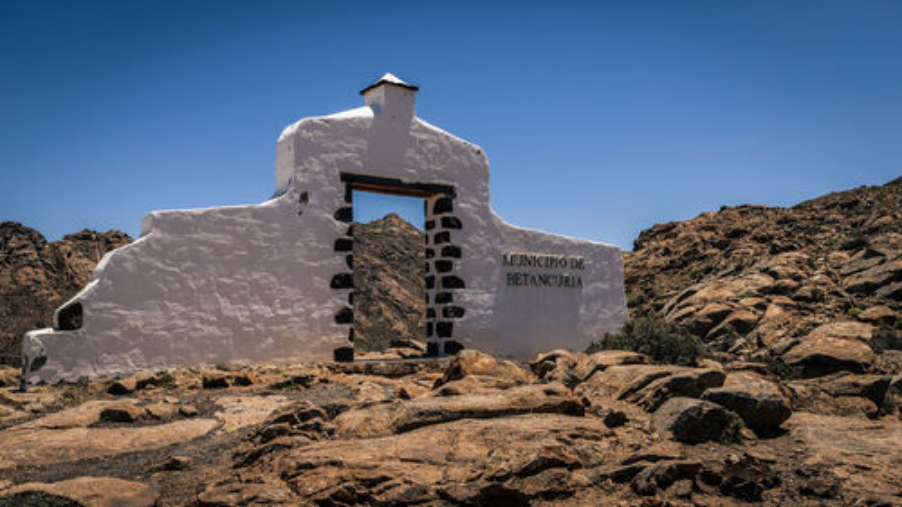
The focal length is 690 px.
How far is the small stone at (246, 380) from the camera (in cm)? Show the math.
Endpoints: (232, 379), (257, 379)
Physical size ≈ 33.6 cm
Apparent size = 257 − 232 = 25 px
Distance = focal length × physical size ÷ apparent size = 690 × 33.6 ÷ 25 = 927.4 cm
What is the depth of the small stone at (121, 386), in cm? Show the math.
Endpoints: (107, 389), (136, 389)
Physical size ≈ 36.0 cm
Apparent size = 136 − 107 = 29 px
Distance = focal length × physical size ÷ apparent size = 690 × 36.0 ÷ 29 = 856.6 cm
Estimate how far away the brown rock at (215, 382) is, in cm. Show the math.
Endpoints: (201, 383), (228, 382)
Physical size ≈ 35.4 cm
Apparent size = √((228 − 201)² + (383 − 382)²) = 27 px
Distance = focal length × physical size ÷ apparent size = 690 × 35.4 ÷ 27 = 904.7 cm
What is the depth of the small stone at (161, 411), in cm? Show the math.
Endpoints: (145, 412), (178, 411)
Physical size ≈ 35.6 cm
Apparent size = √((178 − 145)² + (412 − 411)²) = 33 px
Distance = focal length × physical size ÷ apparent size = 690 × 35.6 ÷ 33 = 744.4 cm
